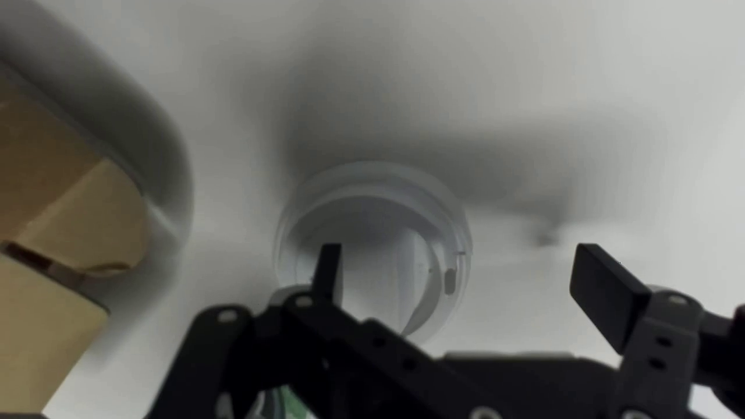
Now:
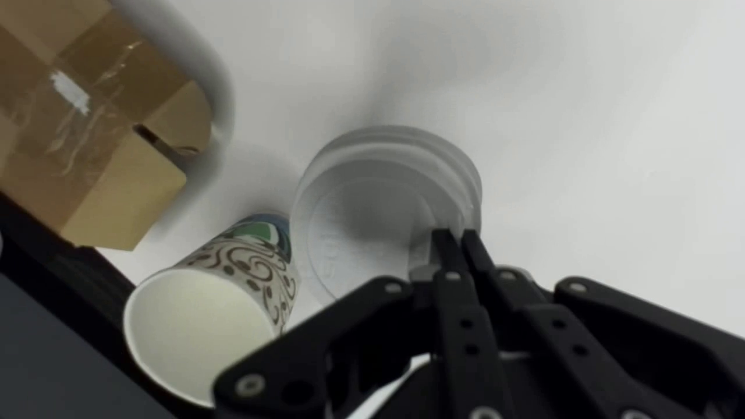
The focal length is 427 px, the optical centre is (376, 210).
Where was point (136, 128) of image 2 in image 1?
[8, 250]
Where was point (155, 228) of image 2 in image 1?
[86, 362]
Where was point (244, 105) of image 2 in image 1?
[207, 183]
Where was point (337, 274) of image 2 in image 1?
out of view
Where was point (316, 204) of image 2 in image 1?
moved
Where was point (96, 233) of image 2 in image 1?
out of view
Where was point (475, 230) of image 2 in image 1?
on the gripper
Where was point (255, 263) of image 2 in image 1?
out of view
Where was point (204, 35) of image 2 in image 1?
[135, 80]
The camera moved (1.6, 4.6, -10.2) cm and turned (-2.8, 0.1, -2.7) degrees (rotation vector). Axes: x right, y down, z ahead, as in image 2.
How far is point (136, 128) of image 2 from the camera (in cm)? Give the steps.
In image 1: (8, 250)
Lens distortion: small
With the camera's turn undone = (8, 250) rotated by (2.8, -0.1, 2.7) degrees = (7, 212)
Disparity in x = 7 − 136 = -129 px
Pixels from centre = 7 − 376 = -369 px
Depth = (focal length × move right − pixels from centre × move ahead) ÷ disparity = (427 × 1.6 − (-369) × (-10.2)) ÷ (-129) = (683.2 − 3763.8) ÷ (-129) = -3080.6 ÷ (-129) = 23.9 cm
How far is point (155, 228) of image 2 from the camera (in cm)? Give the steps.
In image 1: (86, 362)
Lens distortion: small
With the camera's turn undone = (86, 362) rotated by (2.8, -0.1, 2.7) degrees = (83, 325)
Disparity in y = 325 − 228 = 97 px
Pixels from centre = 325 − 210 = 115 px
Depth = (focal length × move down − pixels from centre × move ahead) ÷ disparity = (427 × 4.6 − 115 × (-10.2)) ÷ 97 = (1964.2 − (-1173)) ÷ 97 = 3137.2 ÷ 97 = 32.3 cm
